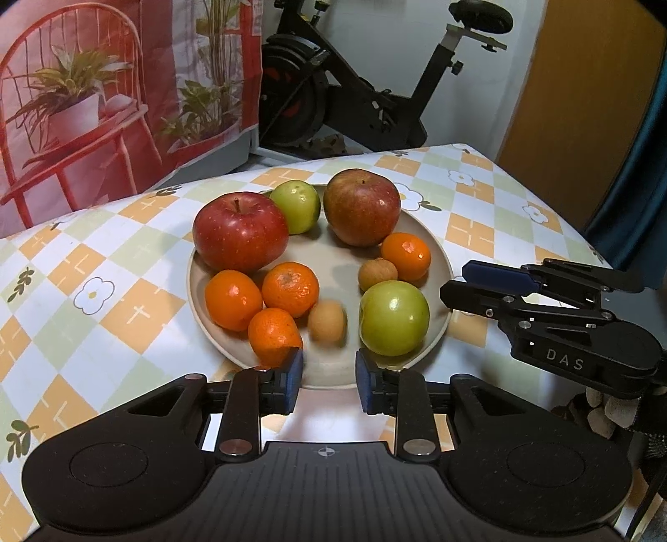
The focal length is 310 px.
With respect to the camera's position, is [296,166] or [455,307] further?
[296,166]

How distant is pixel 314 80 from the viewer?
982 millimetres

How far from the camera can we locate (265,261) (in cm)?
21.4

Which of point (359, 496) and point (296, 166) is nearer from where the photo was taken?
point (359, 496)

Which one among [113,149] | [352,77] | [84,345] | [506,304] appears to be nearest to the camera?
[506,304]

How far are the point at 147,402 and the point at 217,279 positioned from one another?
123mm

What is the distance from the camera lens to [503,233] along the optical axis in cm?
30.9

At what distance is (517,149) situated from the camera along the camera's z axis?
60.7 cm

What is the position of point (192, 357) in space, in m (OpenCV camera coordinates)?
(-0.090, 0.051, 0.192)

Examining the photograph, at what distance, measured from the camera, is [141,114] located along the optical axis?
632 mm

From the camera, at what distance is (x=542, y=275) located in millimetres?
181

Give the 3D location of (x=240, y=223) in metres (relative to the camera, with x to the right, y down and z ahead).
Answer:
(-0.056, -0.038, 0.197)

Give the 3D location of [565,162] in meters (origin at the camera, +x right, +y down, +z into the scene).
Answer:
(0.579, -0.291, 0.553)

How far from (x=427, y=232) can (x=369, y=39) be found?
4.080 feet

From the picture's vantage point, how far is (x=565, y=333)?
4.77 inches

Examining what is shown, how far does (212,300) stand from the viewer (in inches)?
7.31

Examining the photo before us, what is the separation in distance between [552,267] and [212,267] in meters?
0.250

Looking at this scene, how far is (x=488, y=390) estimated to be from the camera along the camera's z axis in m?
0.082

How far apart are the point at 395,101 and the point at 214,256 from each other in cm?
96.8

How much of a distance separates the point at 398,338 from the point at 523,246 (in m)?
0.228

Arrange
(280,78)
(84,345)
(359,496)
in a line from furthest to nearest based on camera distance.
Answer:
(280,78), (84,345), (359,496)

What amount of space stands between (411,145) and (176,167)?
32.59 inches

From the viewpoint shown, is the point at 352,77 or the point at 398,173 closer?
the point at 398,173
